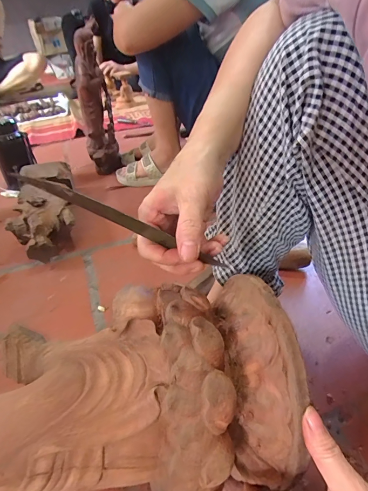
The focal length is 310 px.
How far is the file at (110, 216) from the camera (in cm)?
26.6
